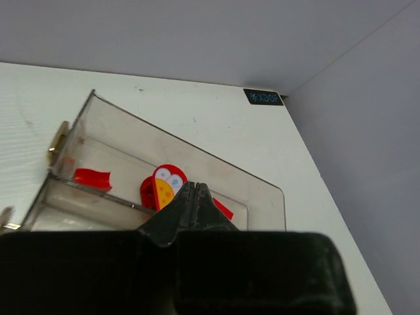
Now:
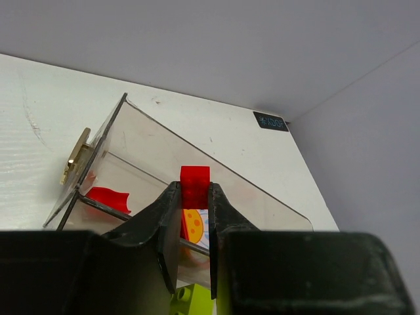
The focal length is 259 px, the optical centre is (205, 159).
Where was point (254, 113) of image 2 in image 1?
[245, 90]
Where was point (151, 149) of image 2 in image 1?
[128, 133]
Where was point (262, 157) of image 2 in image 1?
[250, 133]
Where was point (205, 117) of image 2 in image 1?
[189, 99]
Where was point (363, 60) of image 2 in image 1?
[354, 27]
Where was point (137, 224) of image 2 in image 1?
on the gripper
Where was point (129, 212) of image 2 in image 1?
[110, 189]
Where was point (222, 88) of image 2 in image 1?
[206, 69]
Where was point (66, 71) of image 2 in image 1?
[53, 70]
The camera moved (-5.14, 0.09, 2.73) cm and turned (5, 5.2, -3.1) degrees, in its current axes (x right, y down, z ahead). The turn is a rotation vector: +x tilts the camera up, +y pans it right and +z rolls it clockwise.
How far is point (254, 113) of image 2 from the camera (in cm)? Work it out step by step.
Same point in image 1: (245, 90)
Lens distortion: small
Without the rotation = (245, 90) rotated by (-5, -5.2, 3.1) degrees = (224, 116)
Shift in x = 224 - 254 = -30 px
Pixels from centre = 224 - 205 = 19 px
Depth = (focal length * move right - pixels from centre * move ahead) / shift = (259 * (-5.14) - 19 * 2.73) / (-30) = (-1331.26 - 51.87) / (-30) = -1383.13 / (-30) = 46.1 cm
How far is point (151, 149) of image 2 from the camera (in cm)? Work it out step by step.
Same point in image 1: (128, 133)
Lens distortion: small
Without the rotation = (128, 133) rotated by (-5, -5.2, 3.1) degrees = (103, 150)
Shift in x = 103 - 151 = -48 px
Pixels from centre = 103 - 205 = -102 px
Depth = (focal length * move right - pixels from centre * move ahead) / shift = (259 * (-5.14) - (-102) * 2.73) / (-48) = (-1331.26 - (-278.46)) / (-48) = -1052.8 / (-48) = 21.9 cm
